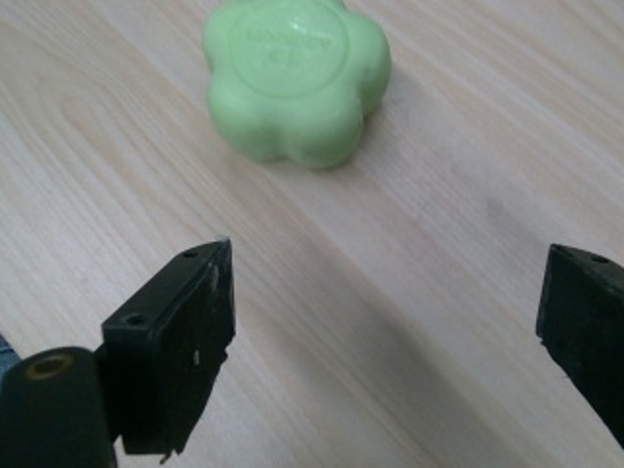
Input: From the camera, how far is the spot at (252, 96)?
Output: About 5.3 inches
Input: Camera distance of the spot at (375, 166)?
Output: About 6.4 inches
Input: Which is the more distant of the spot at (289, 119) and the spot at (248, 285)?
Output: The spot at (248, 285)
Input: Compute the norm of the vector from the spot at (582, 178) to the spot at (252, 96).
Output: About 5.0 inches
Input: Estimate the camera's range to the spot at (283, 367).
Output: About 5.8 inches
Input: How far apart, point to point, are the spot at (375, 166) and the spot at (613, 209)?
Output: About 3.6 inches
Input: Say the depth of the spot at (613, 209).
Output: About 6.0 inches
